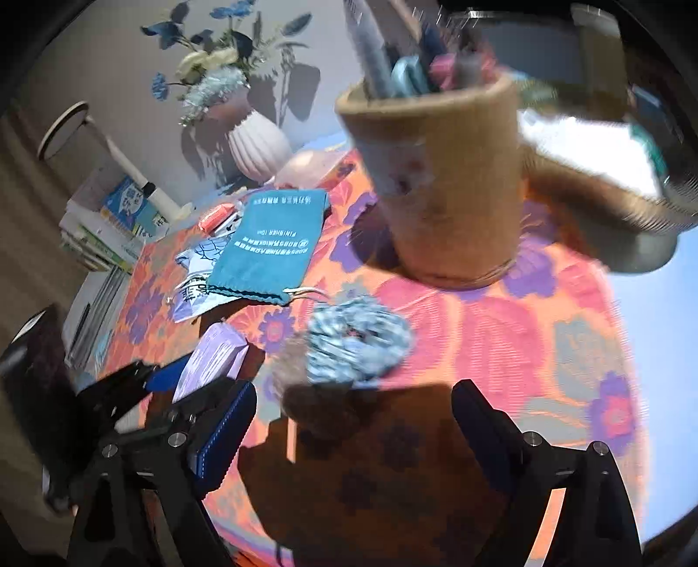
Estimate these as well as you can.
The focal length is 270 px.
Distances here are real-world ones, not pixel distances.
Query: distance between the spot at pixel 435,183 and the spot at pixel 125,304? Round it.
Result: 64 cm
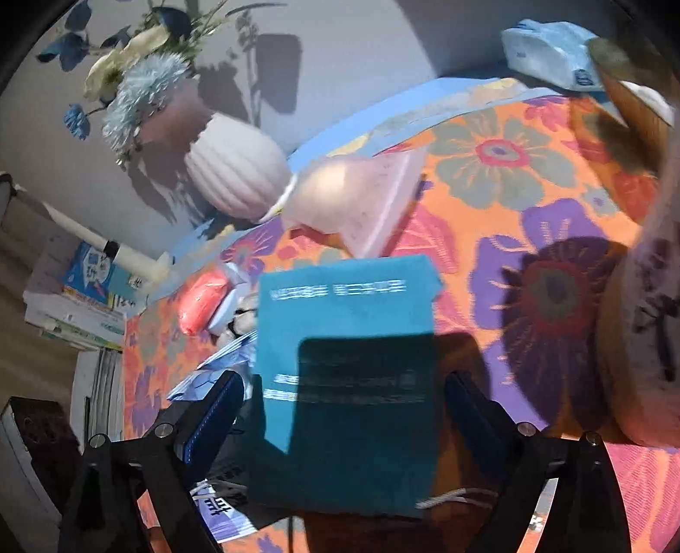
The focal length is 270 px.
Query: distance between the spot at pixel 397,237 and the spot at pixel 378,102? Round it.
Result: 24 cm
